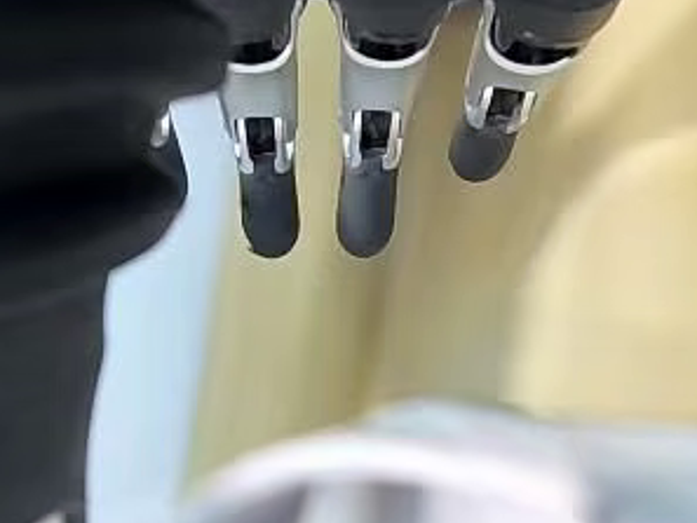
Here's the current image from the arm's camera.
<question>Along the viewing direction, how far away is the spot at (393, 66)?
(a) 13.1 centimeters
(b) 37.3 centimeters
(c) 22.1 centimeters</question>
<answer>a</answer>
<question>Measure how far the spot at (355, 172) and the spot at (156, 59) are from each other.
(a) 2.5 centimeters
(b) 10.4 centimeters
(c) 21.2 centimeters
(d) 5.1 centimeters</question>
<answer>b</answer>
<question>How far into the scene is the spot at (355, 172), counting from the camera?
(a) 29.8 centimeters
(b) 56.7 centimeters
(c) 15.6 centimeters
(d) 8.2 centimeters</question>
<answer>c</answer>
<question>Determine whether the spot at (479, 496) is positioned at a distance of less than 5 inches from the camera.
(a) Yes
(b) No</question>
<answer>a</answer>
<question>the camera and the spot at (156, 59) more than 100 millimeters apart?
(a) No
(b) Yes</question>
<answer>a</answer>
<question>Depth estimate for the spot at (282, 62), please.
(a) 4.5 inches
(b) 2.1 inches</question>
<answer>a</answer>
